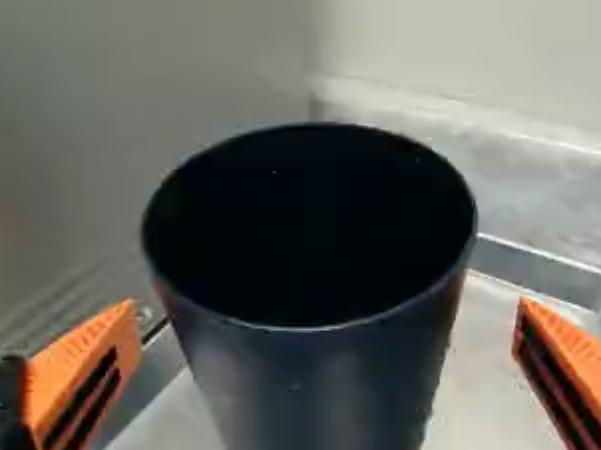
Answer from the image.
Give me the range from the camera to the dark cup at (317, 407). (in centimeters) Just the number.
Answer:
12
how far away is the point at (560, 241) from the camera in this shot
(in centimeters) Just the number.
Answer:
33
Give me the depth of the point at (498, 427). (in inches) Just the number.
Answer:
10
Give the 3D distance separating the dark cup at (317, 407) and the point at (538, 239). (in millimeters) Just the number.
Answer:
276
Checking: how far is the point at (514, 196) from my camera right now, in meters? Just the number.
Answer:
0.33
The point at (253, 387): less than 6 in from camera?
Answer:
Yes
